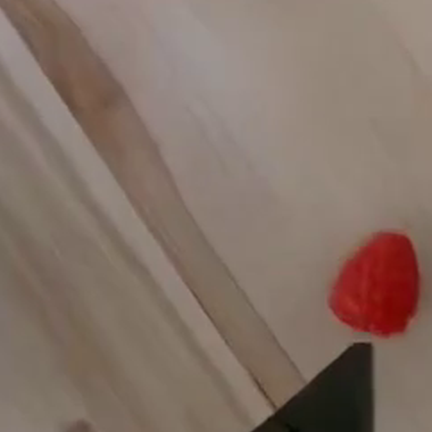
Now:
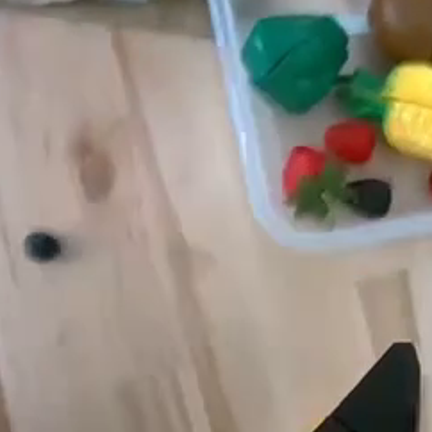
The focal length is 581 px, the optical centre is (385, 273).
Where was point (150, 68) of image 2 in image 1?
out of view
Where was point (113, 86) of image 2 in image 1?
out of view
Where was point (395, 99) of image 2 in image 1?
out of view
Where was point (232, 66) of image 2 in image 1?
out of view
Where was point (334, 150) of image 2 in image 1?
out of view
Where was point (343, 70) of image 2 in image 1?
out of view
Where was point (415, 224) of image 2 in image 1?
out of view
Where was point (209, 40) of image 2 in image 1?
out of view
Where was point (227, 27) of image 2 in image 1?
out of view
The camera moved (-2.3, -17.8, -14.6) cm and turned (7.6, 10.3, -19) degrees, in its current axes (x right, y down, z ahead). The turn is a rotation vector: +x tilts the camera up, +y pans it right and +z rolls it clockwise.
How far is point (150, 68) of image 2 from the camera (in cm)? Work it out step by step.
Same point in image 1: out of view, so can't triangulate
Depth: about 30.9 cm
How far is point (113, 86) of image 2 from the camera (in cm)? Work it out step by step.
Same point in image 1: out of view, so can't triangulate
Depth: about 30.4 cm
